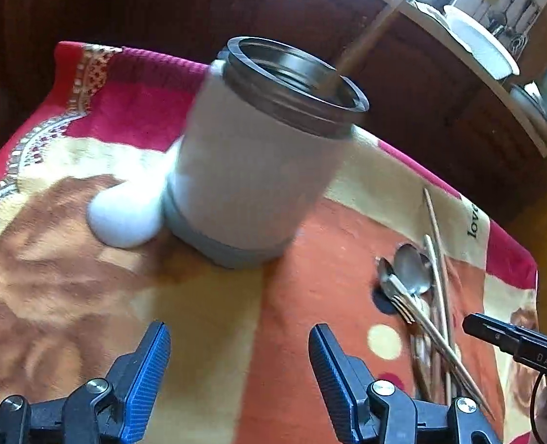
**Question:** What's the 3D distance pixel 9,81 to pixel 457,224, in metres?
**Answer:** 0.958 metres

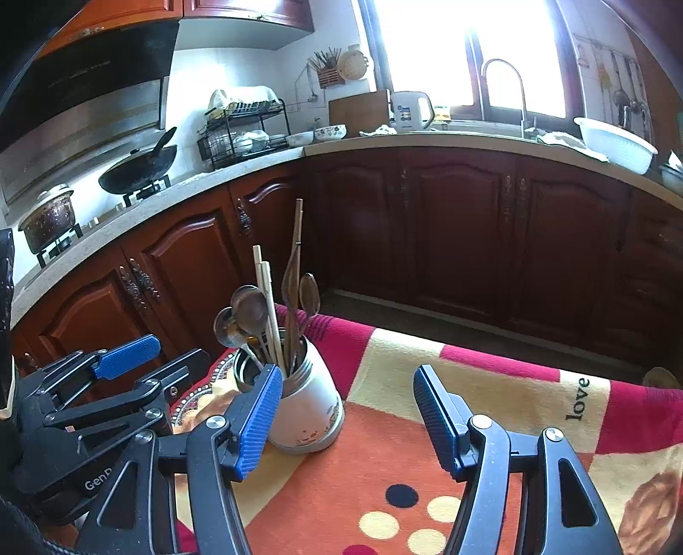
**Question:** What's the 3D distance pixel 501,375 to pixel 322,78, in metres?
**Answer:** 1.704 metres

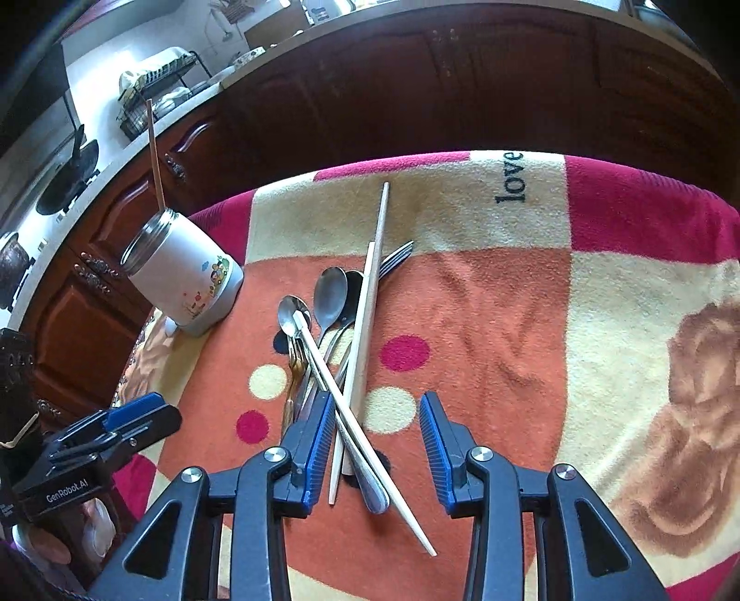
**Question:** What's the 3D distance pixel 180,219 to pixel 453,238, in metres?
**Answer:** 0.267 metres

